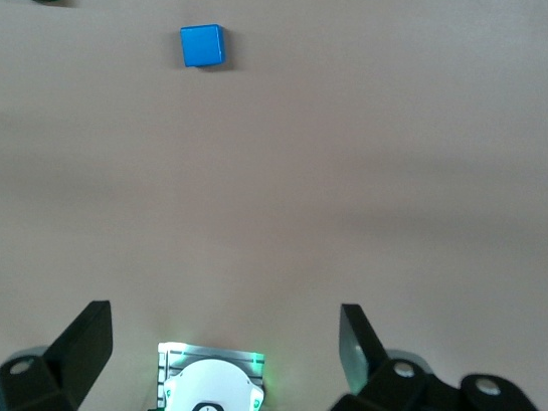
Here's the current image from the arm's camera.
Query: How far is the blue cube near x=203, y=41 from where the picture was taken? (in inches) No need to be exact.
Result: ~20 inches
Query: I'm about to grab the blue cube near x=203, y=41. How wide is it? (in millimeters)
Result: ~55 millimeters
